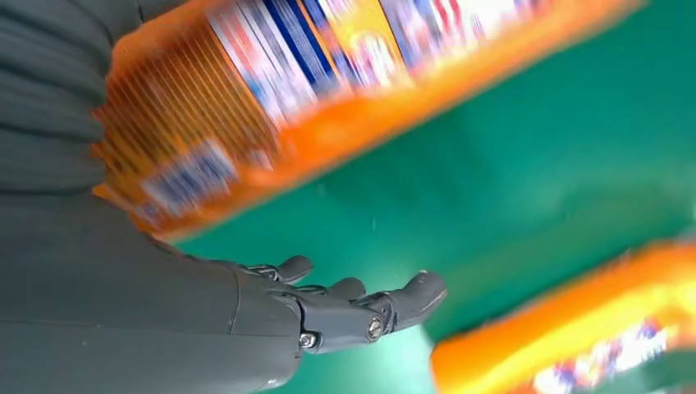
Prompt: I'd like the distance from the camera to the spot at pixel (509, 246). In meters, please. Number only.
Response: 0.264

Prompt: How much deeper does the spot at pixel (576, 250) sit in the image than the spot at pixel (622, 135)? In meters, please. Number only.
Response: 0.059

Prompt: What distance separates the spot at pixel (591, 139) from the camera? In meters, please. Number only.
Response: 0.213

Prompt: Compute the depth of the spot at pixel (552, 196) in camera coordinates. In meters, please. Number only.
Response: 0.238

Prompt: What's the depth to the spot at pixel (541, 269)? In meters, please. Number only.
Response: 0.281

